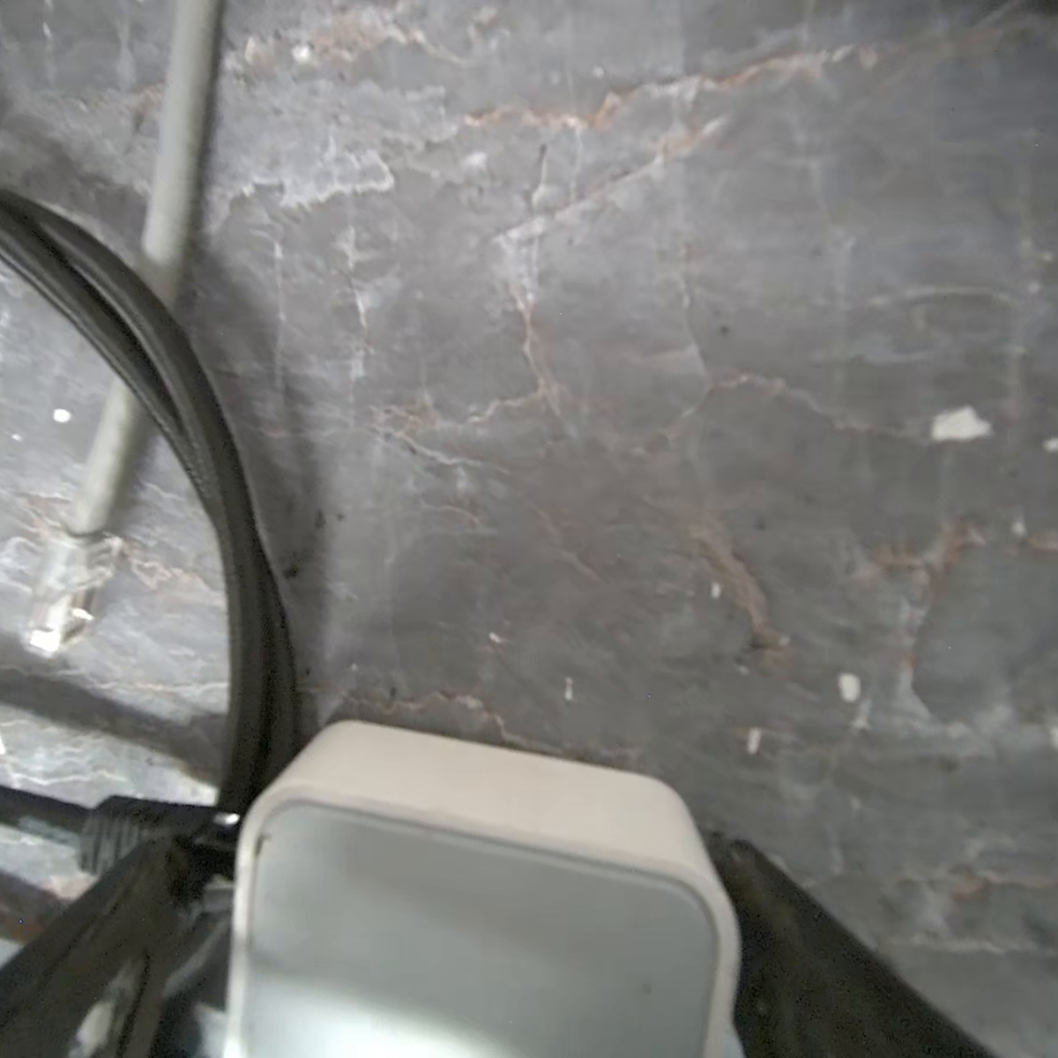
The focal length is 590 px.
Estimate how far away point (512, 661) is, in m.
0.102
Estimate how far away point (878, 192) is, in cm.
8.4
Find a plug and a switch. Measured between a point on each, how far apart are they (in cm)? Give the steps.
Plug: pixel (67, 587), depth ≈ 12.1 cm
Switch: pixel (480, 915), depth ≈ 8.0 cm
Gap across the image ≈ 9.0 cm
Depth gap = 12.1 - 8.0 = 4.1 cm
Straight-line distance = sqrt(gap across the image^2 + depth gap^2) = sqrt(9.0^2 + 4.1^2) = 9.9 cm
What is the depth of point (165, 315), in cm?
10.2
